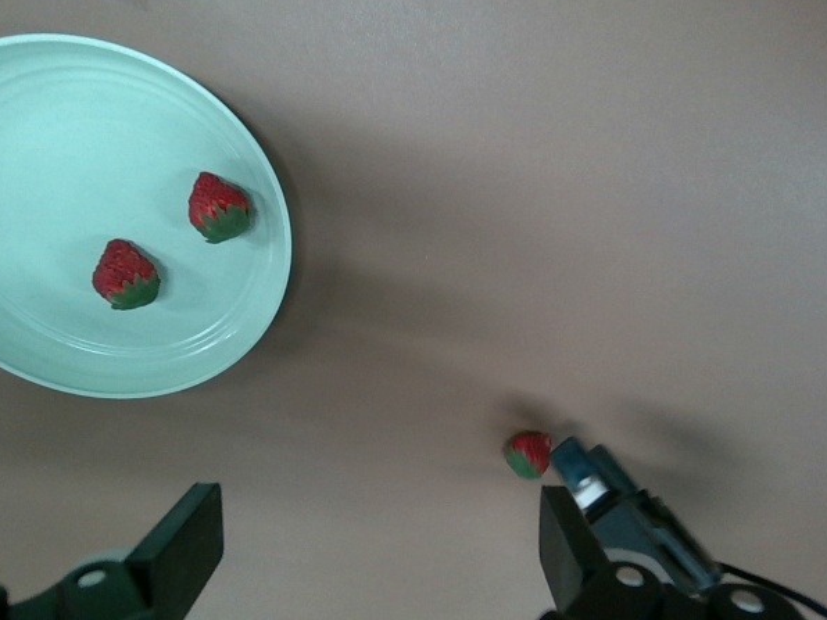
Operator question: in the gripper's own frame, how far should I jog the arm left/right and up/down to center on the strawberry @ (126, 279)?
To line the gripper up with the strawberry @ (126, 279) in its own frame, it should move 145 mm to the left and 59 mm up.
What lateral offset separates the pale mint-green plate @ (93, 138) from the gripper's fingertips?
In the left-right direction, the pale mint-green plate @ (93, 138) is displaced from the claw by 161 mm to the left.
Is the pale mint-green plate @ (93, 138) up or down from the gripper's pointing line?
In the gripper frame, pointing straight at the pale mint-green plate @ (93, 138) requires the gripper to move up.
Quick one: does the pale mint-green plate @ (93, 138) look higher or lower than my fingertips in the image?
In the image, the pale mint-green plate @ (93, 138) appears higher than the fingertips.
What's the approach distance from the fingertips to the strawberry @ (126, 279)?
In the pointing direction, the distance still to close between the jaws and the strawberry @ (126, 279) is 128 mm.
